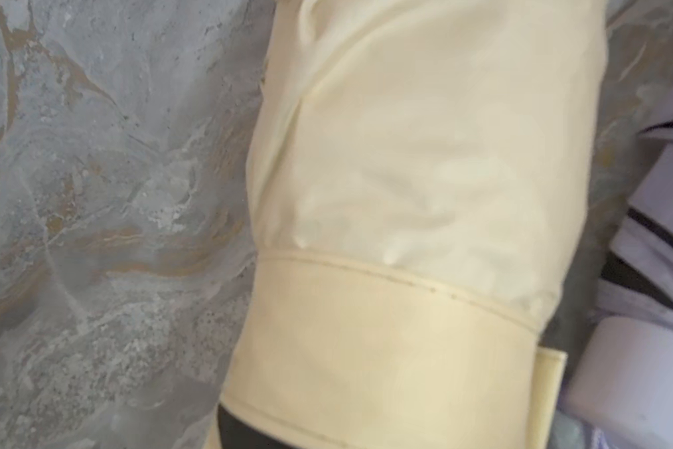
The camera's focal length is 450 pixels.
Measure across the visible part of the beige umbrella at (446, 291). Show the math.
Real size ≈ 5.5 cm
Edges: (257, 261), (554, 309)
Apparent size = sqrt((554 - 257)^2 + (309 - 261)^2) = 301 px
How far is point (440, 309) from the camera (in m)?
0.070
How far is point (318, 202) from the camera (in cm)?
7.6
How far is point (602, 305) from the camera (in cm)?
10.8
